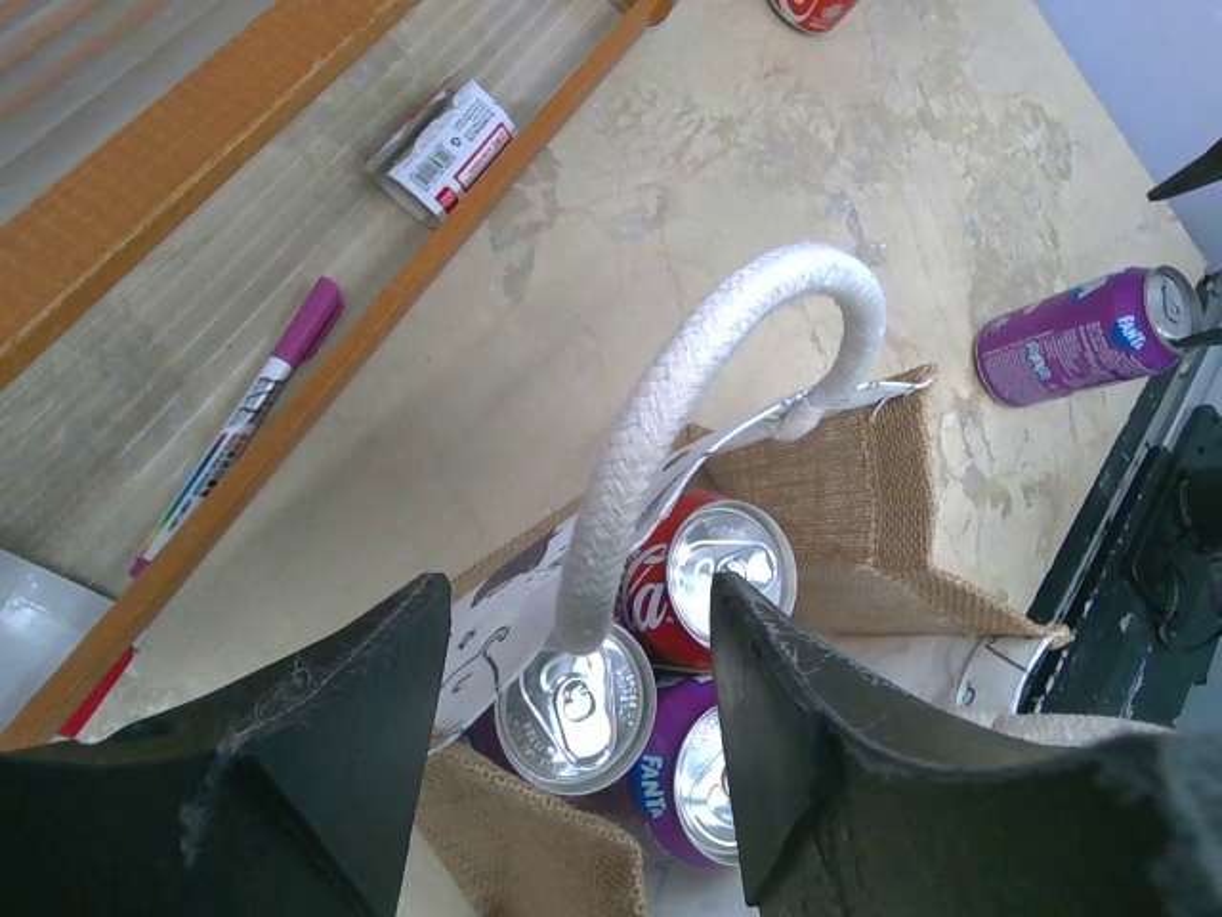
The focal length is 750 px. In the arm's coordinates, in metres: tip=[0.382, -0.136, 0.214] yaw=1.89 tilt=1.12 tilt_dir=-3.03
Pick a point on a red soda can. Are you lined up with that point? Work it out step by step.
Red soda can: at (711, 533)
Spot straight below the gripper: (579, 589)
Gap right in the image ≈ 0.081 m
Gap up in the image ≈ 0.028 m
Image right, in the arm's axes = (cos(yaw), sin(yaw)) = (cos(1.89), sin(1.89)) = (-0.314, 0.949)
Image up, in the arm's axes = (-sin(yaw), cos(yaw)) = (-0.949, -0.314)
Move = gap right × image right + gap up × image up = 0.081 × (-0.314, 0.949) + 0.028 × (-0.949, -0.314) = (-0.052, 0.068) m
Target = tip + move = (0.382, -0.136) + (-0.052, 0.068) = (0.330, -0.068) m
Distance to move = √((-0.052)² + 0.068²) = 0.086 m
Lined up (within 0.02 m)? 0.086 ≥ 0.02, so no
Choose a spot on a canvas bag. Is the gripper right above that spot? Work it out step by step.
Canvas bag: at (850, 495)
Spot straight below the gripper: (579, 589)
Gap right in the image ≈ 0.142 m
Gap up in the image ≈ 0.046 m
Image right, in the arm's axes = (cos(yaw), sin(yaw)) = (cos(1.89), sin(1.89)) = (-0.314, 0.949)
Image up, in the arm's axes = (-sin(yaw), cos(yaw)) = (-0.949, -0.314)
Move = gap right × image right + gap up × image up = 0.142 × (-0.314, 0.949) + 0.046 × (-0.949, -0.314) = (-0.088, 0.120) m
Target = tip + move = (0.382, -0.136) + (-0.088, 0.120) = (0.294, -0.016) m
Distance to move = √((-0.088)² + 0.120²) = 0.149 m
Lined up (within 0.02 m)? 0.149 ≥ 0.02, so no
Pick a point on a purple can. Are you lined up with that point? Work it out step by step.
Purple can: at (1104, 333)
Spot straight below the gripper: (579, 589)
Gap right in the image ≈ 0.364 m
Gap up in the image ≈ 0.164 m
Image right, in the arm's axes = (cos(yaw), sin(yaw)) = (cos(1.89), sin(1.89)) = (-0.314, 0.949)
Image up, in the arm's axes = (-sin(yaw), cos(yaw)) = (-0.949, -0.314)
Move = gap right × image right + gap up × image up = 0.364 × (-0.314, 0.949) + 0.164 × (-0.949, -0.314) = (-0.270, 0.294) m
Target = tip + move = (0.382, -0.136) + (-0.270, 0.294) = (0.112, 0.158) m
Distance to move = √((-0.270)² + 0.294²) = 0.399 m
Lined up (within 0.02 m)? 0.399 ≥ 0.02, so no
